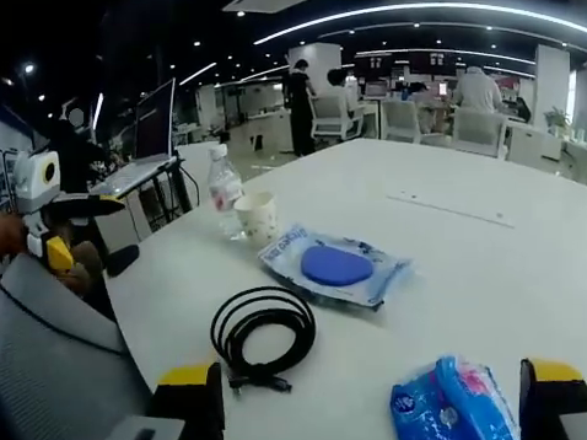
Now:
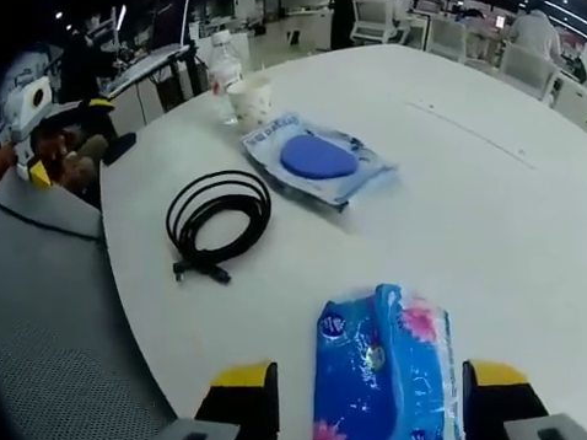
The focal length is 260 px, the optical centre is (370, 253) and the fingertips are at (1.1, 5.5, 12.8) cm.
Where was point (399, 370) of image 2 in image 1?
[474, 418]
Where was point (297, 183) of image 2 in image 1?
[328, 292]
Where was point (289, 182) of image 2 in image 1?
[320, 292]
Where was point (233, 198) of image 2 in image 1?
[271, 312]
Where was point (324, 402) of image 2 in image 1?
out of view
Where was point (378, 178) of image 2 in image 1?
[397, 275]
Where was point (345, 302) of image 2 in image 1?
[409, 382]
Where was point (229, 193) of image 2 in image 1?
[265, 308]
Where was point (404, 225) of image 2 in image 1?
[431, 310]
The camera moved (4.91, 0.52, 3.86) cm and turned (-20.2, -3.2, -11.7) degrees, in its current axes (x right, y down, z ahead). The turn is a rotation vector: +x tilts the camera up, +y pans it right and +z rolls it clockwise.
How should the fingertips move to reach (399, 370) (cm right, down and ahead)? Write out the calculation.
Same point in image 1: (474, 418)
Lens distortion: too large to triangulate
Depth by eye ~ 15.2 cm
Right of the camera ~ 1.9 cm
Down from the camera ~ 7.4 cm
From the fingertips = (right, down, depth) - fingertips = (1.9, 7.4, 15.2) - (1.1, 5.5, 12.8) = (0.8, 1.9, 2.4) cm
Would the fingertips close on that exact spot? no
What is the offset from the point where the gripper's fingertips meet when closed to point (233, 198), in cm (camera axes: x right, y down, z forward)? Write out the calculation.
Same point in image 1: (271, 312)
Lens distortion: too large to triangulate
Depth by eye ~ 26.2 cm
Right of the camera ~ -15.5 cm
Down from the camera ~ -6.3 cm
From the fingertips = (right, down, depth) - fingertips = (-15.5, -6.3, 26.2) - (1.1, 5.5, 12.8) = (-16.6, -11.8, 13.4) cm
Would the fingertips close on that exact spot? no
